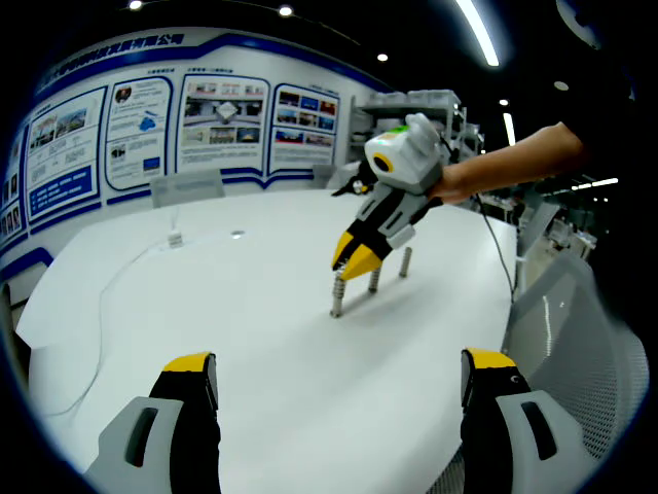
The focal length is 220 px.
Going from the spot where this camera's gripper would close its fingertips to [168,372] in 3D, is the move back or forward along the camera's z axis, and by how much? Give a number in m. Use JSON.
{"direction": "back", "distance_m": 0.052}

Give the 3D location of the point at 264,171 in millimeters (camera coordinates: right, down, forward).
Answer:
(-787, -897, 2221)

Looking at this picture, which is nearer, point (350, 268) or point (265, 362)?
point (265, 362)

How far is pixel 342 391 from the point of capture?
0.592ft

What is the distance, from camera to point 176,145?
1.45m

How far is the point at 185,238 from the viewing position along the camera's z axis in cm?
47.2

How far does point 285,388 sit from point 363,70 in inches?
146.81

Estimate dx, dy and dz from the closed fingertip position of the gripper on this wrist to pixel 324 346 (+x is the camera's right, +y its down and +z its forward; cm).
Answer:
(-1.6, 5.0, 11.9)

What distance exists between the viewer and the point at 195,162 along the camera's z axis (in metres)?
1.66

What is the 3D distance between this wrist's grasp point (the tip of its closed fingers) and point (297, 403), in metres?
0.10

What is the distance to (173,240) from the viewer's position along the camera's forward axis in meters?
0.40

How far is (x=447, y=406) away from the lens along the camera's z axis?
6.21 inches

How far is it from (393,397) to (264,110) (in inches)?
99.59

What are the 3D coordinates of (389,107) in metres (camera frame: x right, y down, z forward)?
(0.692, -1.868, 2.315)

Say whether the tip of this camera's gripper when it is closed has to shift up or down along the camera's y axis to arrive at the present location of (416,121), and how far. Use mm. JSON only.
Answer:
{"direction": "up", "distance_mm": 190}

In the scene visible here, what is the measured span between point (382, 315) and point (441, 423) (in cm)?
17.4

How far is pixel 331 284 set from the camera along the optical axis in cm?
35.9

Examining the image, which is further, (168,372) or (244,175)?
(244,175)

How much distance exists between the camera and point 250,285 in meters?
0.33

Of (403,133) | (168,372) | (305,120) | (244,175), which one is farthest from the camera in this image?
(305,120)

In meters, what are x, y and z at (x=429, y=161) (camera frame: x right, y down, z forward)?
(0.099, -0.096, 0.202)

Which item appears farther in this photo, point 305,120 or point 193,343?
point 305,120

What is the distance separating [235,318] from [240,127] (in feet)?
7.33

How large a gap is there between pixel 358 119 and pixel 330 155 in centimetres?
77.6

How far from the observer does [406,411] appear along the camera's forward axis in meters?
0.16

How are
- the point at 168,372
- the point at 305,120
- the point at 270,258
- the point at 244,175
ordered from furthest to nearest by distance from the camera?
1. the point at 305,120
2. the point at 244,175
3. the point at 270,258
4. the point at 168,372

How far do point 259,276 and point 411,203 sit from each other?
26.9 cm
